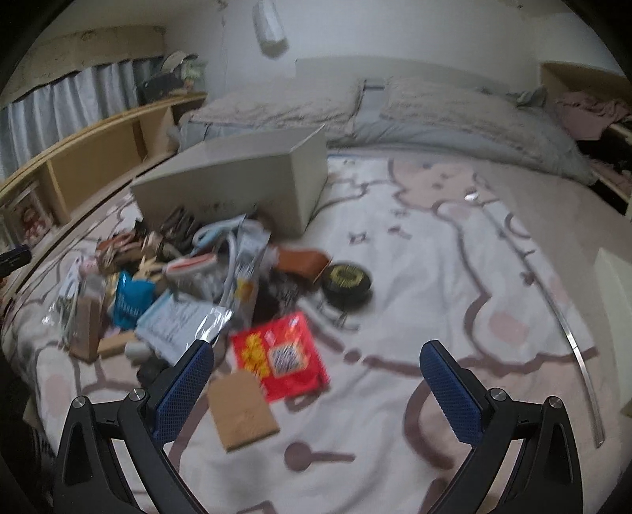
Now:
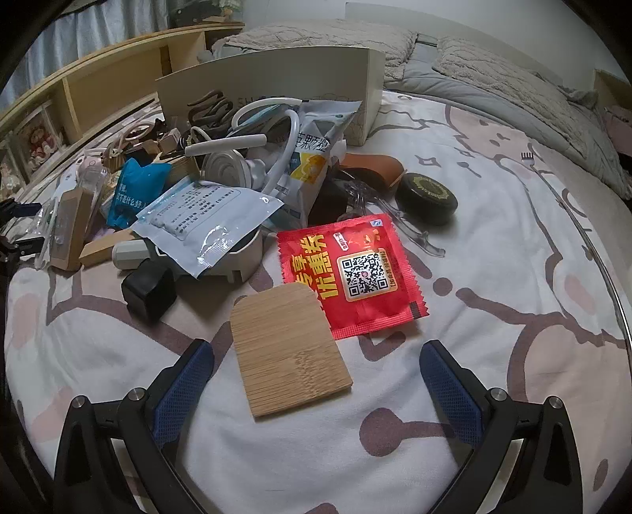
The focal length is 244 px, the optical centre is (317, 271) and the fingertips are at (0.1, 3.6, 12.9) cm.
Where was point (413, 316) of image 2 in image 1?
[318, 384]
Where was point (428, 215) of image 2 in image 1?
[346, 298]
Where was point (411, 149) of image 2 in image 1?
[345, 228]
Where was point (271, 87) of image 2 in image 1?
[222, 194]
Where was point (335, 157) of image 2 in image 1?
[269, 267]
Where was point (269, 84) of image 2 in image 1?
[220, 191]
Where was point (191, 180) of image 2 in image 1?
[171, 292]
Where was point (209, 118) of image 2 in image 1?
[176, 235]
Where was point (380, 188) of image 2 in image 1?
[306, 284]
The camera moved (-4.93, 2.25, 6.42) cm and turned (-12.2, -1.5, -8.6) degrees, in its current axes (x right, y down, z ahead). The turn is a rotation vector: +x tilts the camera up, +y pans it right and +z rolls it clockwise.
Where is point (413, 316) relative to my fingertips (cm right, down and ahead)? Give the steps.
In image 1: (318, 384)
Lens distortion: too large to triangulate
Depth by eye ≈ 10.8 cm
Right of the camera ≈ 4.5 cm
Down from the camera ≈ 2.1 cm
From the fingertips = (right, down, depth) - fingertips = (4.5, 2.1, 10.8) - (0.1, 3.6, 12.9) = (4.4, -1.5, -2.1) cm
Is that point where the fingertips would close? no
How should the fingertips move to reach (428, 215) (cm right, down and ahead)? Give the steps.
In image 1: (346, 298)
Lens distortion: too large to triangulate
Depth by eye ≈ 15.8 cm
Right of the camera ≈ 7.9 cm
Down from the camera ≈ -4.0 cm
From the fingertips = (right, down, depth) - fingertips = (7.9, -4.0, 15.8) - (0.1, 3.6, 12.9) = (7.8, -7.6, 2.9) cm
Is that point where the fingertips would close? no
